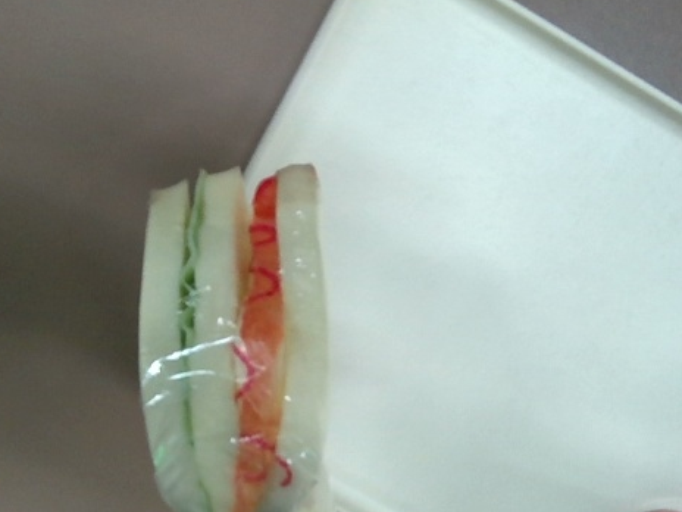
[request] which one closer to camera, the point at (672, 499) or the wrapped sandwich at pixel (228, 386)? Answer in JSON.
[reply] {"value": "wrapped sandwich at pixel (228, 386)"}
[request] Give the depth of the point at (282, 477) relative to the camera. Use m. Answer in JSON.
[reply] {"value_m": 0.117}
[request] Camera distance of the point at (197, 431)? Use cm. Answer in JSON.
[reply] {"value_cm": 11.5}
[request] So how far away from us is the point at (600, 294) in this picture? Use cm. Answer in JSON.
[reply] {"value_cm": 28.3}
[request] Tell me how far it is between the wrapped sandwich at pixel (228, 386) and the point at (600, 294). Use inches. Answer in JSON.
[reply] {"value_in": 8.8}
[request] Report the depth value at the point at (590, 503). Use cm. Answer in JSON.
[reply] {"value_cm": 30.8}
